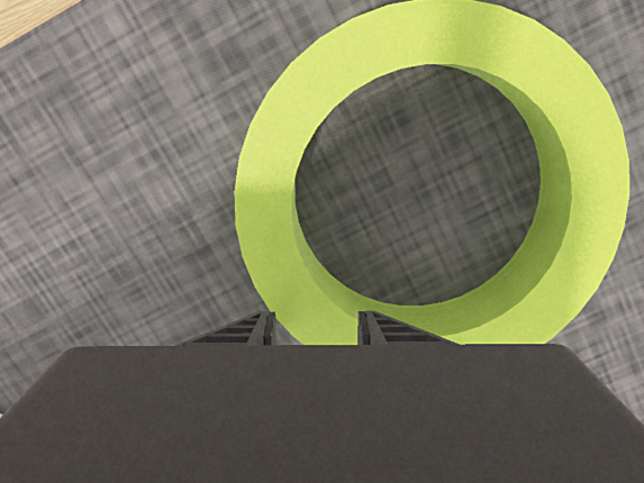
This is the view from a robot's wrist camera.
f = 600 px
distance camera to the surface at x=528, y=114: 17 centimeters
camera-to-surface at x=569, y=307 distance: 17 centimeters
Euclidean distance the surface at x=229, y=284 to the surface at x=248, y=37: 8 centimeters
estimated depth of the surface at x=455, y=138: 18 centimeters
